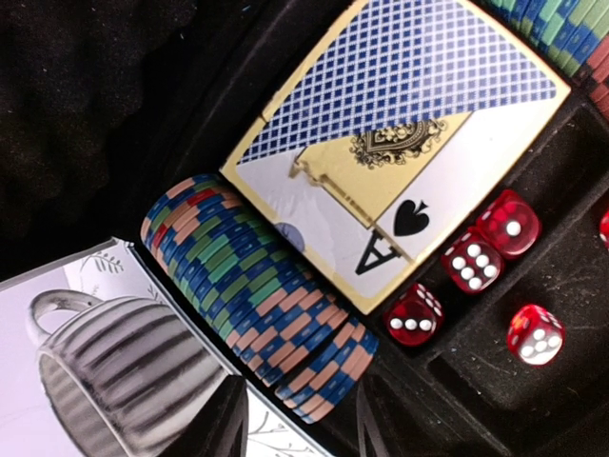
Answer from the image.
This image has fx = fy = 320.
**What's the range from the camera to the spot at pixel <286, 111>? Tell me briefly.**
Maybe 93 millimeters.

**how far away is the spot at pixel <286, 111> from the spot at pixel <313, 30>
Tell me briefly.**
It's about 27 millimeters.

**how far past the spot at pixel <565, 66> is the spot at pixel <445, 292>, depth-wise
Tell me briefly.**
43 millimeters more distance.

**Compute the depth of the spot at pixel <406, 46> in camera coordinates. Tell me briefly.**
I'd say 78 millimeters.

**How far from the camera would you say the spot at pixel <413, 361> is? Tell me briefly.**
It's roughly 102 millimeters from the lens.

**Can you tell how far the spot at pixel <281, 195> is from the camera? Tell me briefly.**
Roughly 97 millimeters.

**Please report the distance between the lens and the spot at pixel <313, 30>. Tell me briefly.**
About 85 millimeters.

